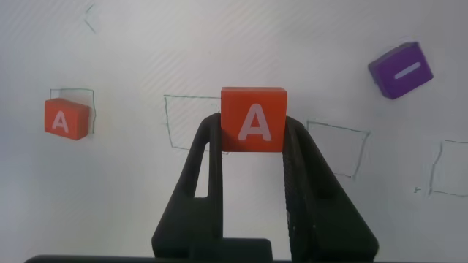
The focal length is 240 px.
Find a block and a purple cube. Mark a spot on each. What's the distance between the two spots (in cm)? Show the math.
Block: at (252, 105), depth: about 11.2 cm
Purple cube: at (400, 70), depth: about 16.6 cm
Gap across the image: about 11.4 cm
Depth gap = 16.6 - 11.2 = 5.4 cm
Distance = sqrt(gap across the image^2 + depth gap^2) = sqrt(11.4^2 + 5.4^2) = 12.6 cm
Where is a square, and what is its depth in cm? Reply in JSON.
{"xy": [449, 176], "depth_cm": 20.2}
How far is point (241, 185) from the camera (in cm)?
22.2
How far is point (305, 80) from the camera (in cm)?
18.9
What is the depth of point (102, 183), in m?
0.235
